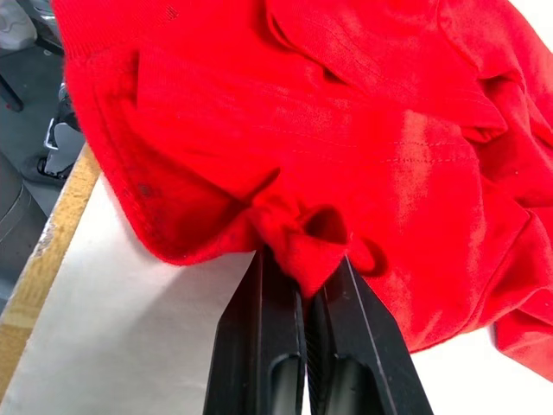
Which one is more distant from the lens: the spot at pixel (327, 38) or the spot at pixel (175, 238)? the spot at pixel (327, 38)
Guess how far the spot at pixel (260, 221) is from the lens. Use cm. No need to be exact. approximately 8 centimeters
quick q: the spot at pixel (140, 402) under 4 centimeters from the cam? no
